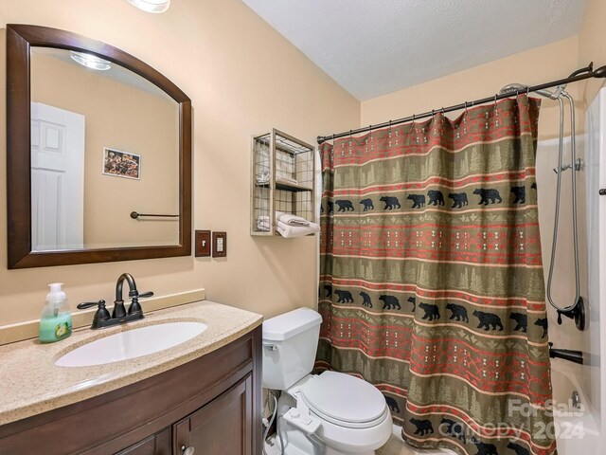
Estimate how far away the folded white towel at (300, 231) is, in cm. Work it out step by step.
Edges: (276, 229), (319, 231)
Actual span ~ 23.6 cm
Span in the image = sqrt((319 - 276)**2 + (231 - 229)**2) = 43 px
Focal length ~ 260 px
Depth = focal length * actual span / span in the image = 260 * 23.6 / 43 = 142.7 cm
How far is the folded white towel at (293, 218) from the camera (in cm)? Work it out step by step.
Edges: (275, 213), (310, 223)
Actual span ~ 20.7 cm
Span in the image = sqrt((310 - 275)**2 + (223 - 213)**2) = 36 px
Depth = focal length * actual span / span in the image = 260 * 20.7 / 36 = 149.5 cm
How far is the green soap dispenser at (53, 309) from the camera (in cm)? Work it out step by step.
Edges: (55, 282), (55, 342)
Actual span ~ 17.5 cm
Span in the image = 342 - 282 = 60 px
Depth = focal length * actual span / span in the image = 260 * 17.5 / 60 = 75.8 cm
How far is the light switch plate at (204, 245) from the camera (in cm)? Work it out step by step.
Edges: (203, 229), (202, 257)
Actual span ~ 13.0 cm
Span in the image = sqrt((203 - 202)**2 + (257 - 229)**2) = 28 px
Depth = focal length * actual span / span in the image = 260 * 13.0 / 28 = 120.7 cm
